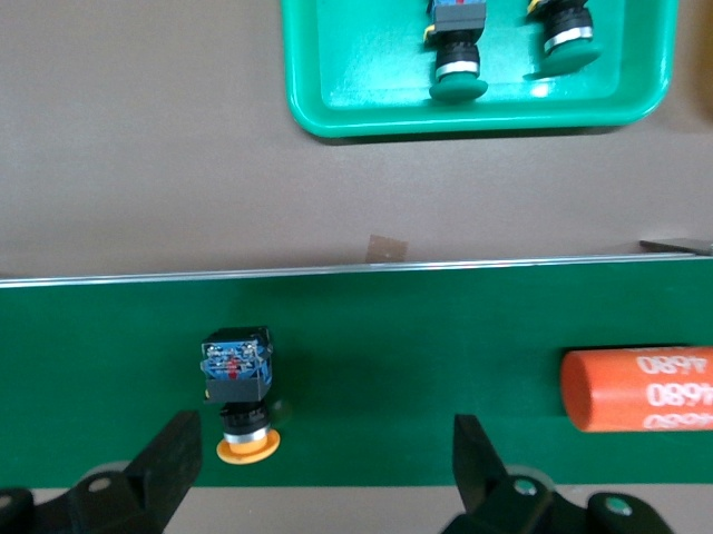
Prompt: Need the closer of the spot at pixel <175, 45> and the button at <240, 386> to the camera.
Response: the button at <240, 386>

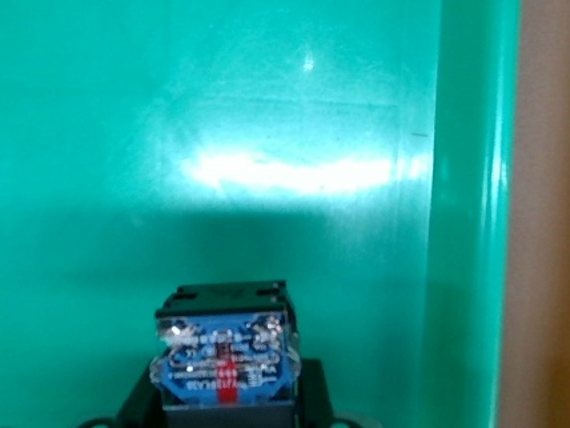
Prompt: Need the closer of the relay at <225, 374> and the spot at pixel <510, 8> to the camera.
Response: the relay at <225, 374>

